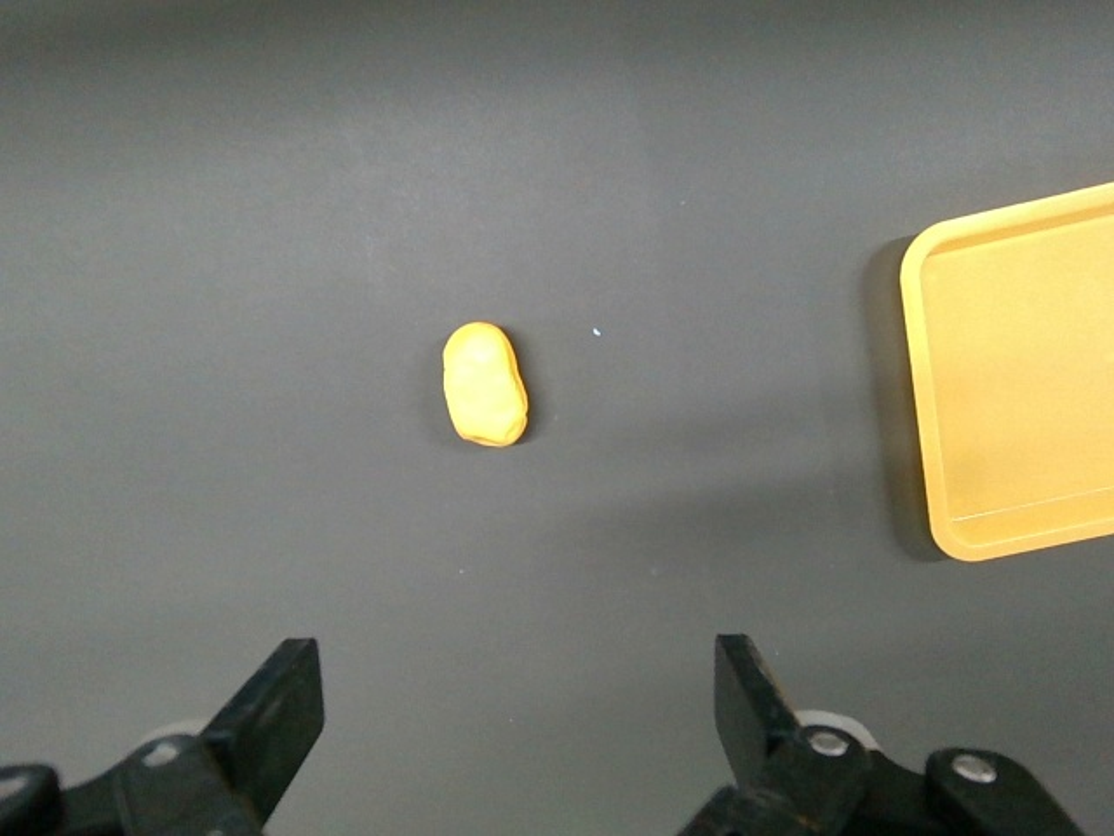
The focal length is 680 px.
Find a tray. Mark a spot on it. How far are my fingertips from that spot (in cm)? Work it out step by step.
Where the fingertips would meet: at (520, 680), depth ≈ 16.4 cm
Tray: at (1006, 288), depth ≈ 50.7 cm
Ahead = object depth − fingertip depth = 50.7 − 16.4 = 34.3 cm
Right of the fingertips ≈ 34.7 cm
Down from the fingertips ≈ -16.6 cm
Distance = √(ahead² + right² + down²) = √(34.3² + 34.7² + (-16.6)²) = 51.5 cm
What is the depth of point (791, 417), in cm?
53.0
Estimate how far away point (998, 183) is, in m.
0.494
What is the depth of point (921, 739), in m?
0.585
